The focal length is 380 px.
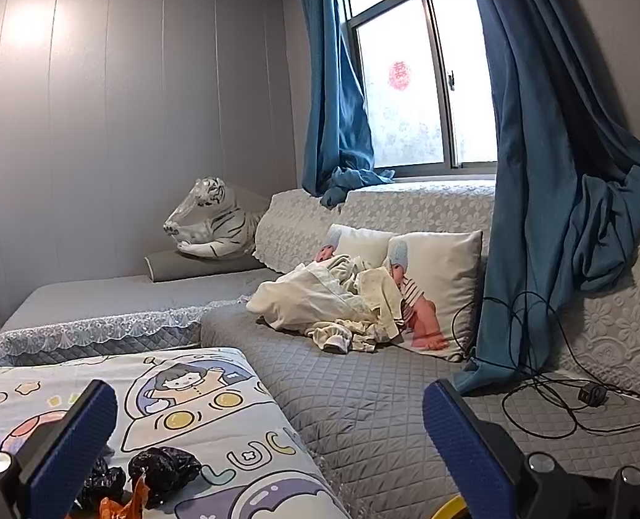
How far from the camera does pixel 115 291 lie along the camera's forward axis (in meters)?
1.829

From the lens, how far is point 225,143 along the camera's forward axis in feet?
8.298

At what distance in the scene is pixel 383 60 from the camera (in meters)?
2.069

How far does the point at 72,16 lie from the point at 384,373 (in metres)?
2.833

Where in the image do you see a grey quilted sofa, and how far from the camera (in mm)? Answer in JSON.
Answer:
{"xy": [396, 404], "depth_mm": 781}

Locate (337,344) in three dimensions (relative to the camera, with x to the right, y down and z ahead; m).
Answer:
(0.053, 0.243, 1.072)

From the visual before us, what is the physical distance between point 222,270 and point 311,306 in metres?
1.230

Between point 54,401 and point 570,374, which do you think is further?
point 570,374

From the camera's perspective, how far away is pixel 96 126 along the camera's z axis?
203.8 cm

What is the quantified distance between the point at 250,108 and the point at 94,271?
1591 millimetres

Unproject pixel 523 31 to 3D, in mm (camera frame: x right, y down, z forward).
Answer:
(681, -731, 931)

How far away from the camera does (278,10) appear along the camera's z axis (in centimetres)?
261.8

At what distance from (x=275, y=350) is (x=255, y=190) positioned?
1800 mm

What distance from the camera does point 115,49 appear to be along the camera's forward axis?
2014mm

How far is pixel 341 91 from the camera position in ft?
6.729

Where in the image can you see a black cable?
(556, 398)

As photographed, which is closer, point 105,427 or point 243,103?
point 105,427

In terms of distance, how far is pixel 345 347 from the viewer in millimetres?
1072

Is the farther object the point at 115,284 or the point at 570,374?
the point at 115,284
